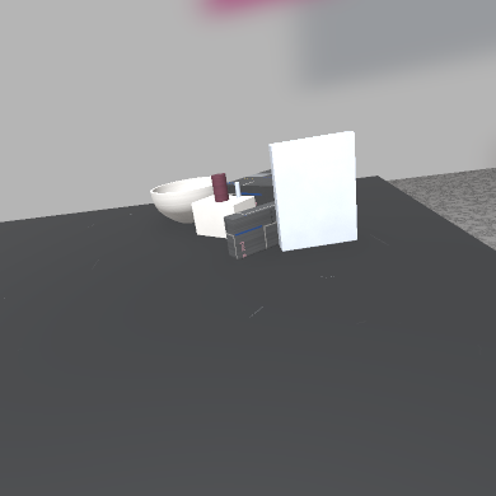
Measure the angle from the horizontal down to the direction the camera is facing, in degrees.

Roughly 21 deg

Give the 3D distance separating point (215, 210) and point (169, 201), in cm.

Roughly 8.6 cm

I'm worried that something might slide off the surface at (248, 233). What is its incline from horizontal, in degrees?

Roughly 90 deg

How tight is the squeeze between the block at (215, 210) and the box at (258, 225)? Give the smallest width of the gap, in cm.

Roughly 3.4 cm

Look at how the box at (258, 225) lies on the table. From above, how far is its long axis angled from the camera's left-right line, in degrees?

Roughly 35 deg

